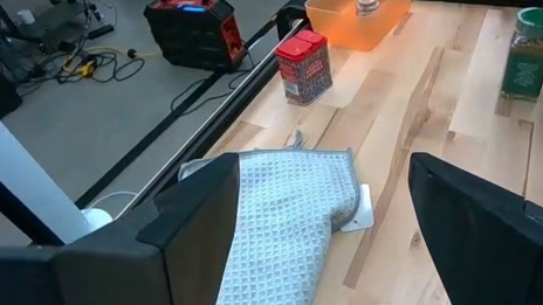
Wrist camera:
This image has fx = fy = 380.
Dragging the green-capped jar to the right in the image: away from the centre or toward the centre?
away from the centre

If you stood in front of the camera facing into its lens, which hand would be on the side of the green-capped jar: right or left?
left

